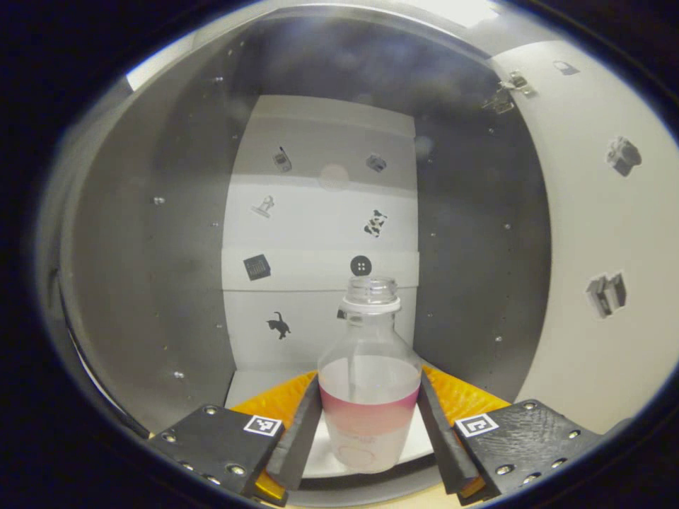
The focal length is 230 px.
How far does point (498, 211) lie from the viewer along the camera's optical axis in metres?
0.238

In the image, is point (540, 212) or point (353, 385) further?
point (540, 212)

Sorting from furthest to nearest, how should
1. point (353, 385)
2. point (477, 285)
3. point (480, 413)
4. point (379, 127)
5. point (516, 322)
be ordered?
point (379, 127) > point (477, 285) > point (516, 322) > point (353, 385) > point (480, 413)

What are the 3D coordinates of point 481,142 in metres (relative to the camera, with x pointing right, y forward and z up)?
(0.207, 0.252, 0.197)

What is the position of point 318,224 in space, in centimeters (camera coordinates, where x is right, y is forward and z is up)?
(-3.7, 38.9, 5.9)

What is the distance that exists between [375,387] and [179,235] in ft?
0.755

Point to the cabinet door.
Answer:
(619, 233)

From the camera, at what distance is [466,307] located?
29.4 centimetres

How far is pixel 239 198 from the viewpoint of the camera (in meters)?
0.355

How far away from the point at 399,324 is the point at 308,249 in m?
0.245

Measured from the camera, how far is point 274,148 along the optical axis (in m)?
0.372

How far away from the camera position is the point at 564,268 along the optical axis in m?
0.142

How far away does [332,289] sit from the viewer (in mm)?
391

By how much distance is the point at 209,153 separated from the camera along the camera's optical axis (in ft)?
0.758

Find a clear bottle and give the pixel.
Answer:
[369, 396]

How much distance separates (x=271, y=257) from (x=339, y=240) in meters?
0.121

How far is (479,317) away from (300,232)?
32.2 cm

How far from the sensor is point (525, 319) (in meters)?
0.188

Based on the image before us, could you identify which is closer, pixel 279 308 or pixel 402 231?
pixel 279 308
